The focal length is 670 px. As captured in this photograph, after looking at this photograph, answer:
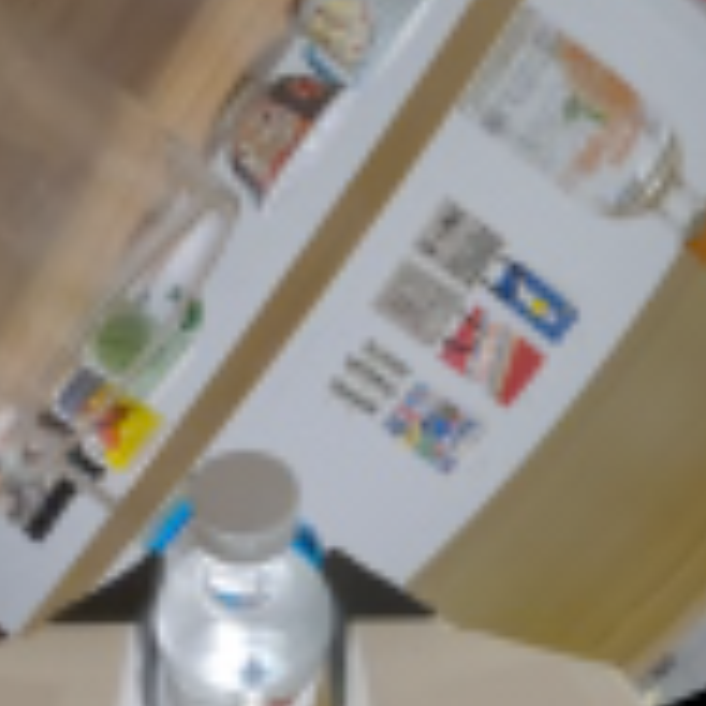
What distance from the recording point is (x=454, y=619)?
32.1 centimetres

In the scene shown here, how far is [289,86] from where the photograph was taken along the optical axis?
0.528 metres

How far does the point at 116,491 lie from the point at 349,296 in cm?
112.4

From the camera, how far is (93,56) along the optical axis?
0.921 ft

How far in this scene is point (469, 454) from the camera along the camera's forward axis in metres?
2.151

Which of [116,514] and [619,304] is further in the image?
[619,304]

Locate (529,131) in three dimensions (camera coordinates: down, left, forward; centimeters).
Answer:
(-5.8, -5.0, 16.9)

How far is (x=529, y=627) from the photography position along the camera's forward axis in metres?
0.261

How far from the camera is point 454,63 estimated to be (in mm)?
144

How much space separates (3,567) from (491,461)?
79.92 inches

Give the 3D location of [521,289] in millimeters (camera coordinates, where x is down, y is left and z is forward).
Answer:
(-181, -529, 1991)

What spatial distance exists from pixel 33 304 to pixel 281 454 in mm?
2150

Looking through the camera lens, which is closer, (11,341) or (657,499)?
(11,341)

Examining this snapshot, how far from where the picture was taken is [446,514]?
2.220 m

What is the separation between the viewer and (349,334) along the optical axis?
205.7 centimetres

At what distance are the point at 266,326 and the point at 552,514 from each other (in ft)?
0.686

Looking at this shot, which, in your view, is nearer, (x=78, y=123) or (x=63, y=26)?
(x=78, y=123)

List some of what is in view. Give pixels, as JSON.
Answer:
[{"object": "clear bottle", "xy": [244, 642]}]
